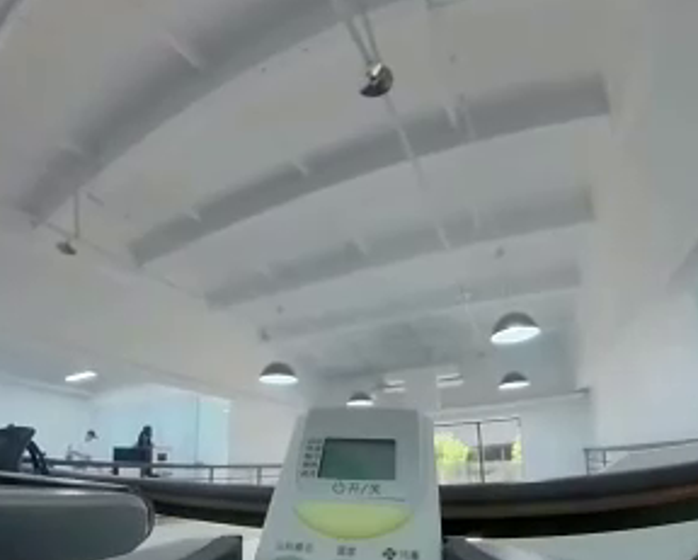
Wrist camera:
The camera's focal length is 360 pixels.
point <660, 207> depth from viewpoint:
7 ft
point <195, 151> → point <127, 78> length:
3 ft
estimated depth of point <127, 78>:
8 ft
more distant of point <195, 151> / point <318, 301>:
point <318, 301>
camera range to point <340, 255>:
16 ft
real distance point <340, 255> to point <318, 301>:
3 ft
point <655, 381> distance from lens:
9 ft
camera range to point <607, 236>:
11 ft
